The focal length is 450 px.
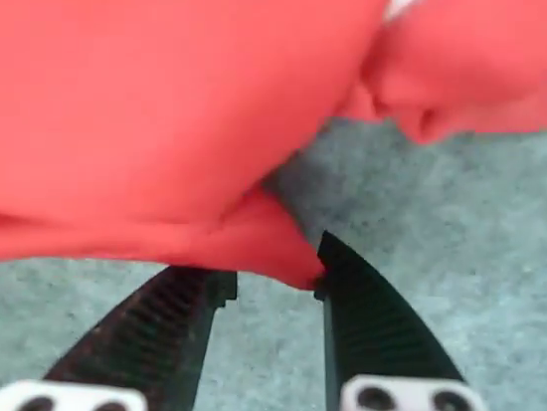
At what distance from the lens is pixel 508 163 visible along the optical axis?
0.381 ft

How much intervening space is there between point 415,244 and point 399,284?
16mm

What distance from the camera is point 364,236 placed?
13.0 cm

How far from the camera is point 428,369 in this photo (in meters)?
0.085

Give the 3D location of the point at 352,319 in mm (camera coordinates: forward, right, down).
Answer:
(97, 17, 24)

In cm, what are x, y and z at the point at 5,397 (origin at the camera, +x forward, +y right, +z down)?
(7.2, -4.3, 3.1)

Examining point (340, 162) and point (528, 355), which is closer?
point (340, 162)

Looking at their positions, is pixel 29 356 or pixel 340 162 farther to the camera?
pixel 29 356

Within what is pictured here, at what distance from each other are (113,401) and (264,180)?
0.213 ft

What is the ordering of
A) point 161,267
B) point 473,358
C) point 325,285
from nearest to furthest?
point 325,285, point 161,267, point 473,358

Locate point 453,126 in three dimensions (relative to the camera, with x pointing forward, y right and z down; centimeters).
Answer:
(10.5, 4.1, -1.8)

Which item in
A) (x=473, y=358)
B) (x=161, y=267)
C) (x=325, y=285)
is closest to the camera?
(x=325, y=285)

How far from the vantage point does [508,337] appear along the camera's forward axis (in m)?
0.154

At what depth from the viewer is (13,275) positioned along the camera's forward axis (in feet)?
0.469

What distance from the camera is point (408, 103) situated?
9.8 centimetres

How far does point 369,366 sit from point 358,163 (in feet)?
0.168

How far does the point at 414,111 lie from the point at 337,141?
20mm

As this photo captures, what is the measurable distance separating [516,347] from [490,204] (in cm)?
6.3

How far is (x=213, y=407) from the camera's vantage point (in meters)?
0.181

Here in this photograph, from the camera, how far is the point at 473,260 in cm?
13.5

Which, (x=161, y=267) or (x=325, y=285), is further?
(x=161, y=267)

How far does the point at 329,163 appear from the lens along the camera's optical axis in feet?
0.382

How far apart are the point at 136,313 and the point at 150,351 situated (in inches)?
0.45
